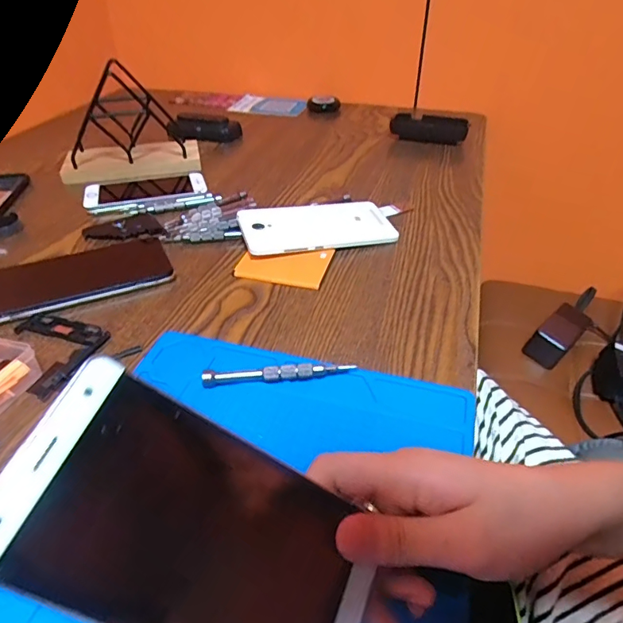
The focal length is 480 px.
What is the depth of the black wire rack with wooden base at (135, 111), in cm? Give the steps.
Opposite edges: (61, 167), (200, 166)
Actual size across the view ≈ 17.7 cm
Apparent size = √((200 − 61)² + (167 − 166)²) = 139 px
Depth = focal length × actual size ÷ apparent size = 480 × 17.7 ÷ 139 = 61.1 cm
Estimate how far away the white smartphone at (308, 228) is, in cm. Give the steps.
Opposite edges: (241, 234), (392, 224)
Actual size across the view ≈ 15.1 cm
Apparent size = √((392 − 241)² + (234 − 224)²) = 151 px
Depth = focal length × actual size ÷ apparent size = 480 × 15.1 ÷ 151 = 48.0 cm
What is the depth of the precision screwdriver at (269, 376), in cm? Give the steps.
Opposite edges: (201, 379), (357, 368)
Actual size across the view ≈ 10.6 cm
Apparent size = √((357 − 201)² + (379 − 368)²) = 156 px
Depth = focal length × actual size ÷ apparent size = 480 × 10.6 ÷ 156 = 32.6 cm
